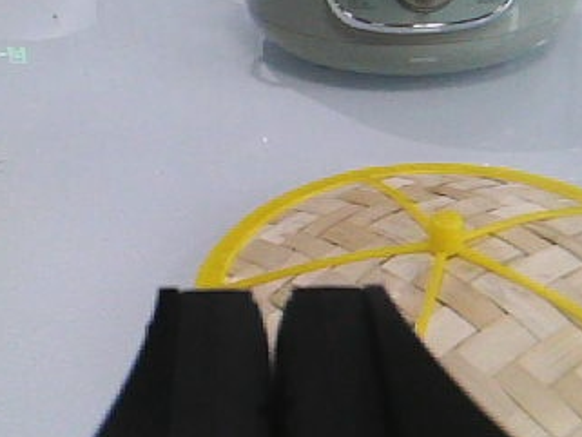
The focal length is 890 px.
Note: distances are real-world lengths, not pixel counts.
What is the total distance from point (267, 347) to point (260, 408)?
0.013 meters

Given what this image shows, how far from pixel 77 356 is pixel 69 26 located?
42.4 centimetres

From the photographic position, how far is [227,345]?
0.104 metres

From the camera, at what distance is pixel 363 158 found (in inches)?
20.90

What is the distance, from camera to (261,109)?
0.591m

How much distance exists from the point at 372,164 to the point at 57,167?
0.189 meters

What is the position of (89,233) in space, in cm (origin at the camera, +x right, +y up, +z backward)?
(-10.7, -0.8, -47.5)

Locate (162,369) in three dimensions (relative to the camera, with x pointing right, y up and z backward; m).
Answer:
(-0.014, -0.016, -0.099)

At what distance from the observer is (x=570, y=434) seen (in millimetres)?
316

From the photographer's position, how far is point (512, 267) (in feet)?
1.215

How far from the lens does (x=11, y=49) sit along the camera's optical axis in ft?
2.308

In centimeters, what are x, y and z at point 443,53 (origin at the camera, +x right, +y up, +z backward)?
(9.9, 10.7, -57.6)

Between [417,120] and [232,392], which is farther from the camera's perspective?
[417,120]

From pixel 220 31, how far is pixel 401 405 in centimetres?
65.5

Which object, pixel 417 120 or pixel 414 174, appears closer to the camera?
pixel 414 174

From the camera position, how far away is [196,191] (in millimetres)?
506

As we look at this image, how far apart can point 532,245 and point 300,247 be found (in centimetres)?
9.9

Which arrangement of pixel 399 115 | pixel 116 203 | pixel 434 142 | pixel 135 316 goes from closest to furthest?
pixel 135 316 → pixel 116 203 → pixel 434 142 → pixel 399 115

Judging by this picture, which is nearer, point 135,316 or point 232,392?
point 232,392

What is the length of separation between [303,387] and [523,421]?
238mm

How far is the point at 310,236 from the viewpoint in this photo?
408mm

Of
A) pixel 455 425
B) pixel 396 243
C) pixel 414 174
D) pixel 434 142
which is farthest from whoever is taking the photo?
pixel 434 142

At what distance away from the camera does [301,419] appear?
94 mm
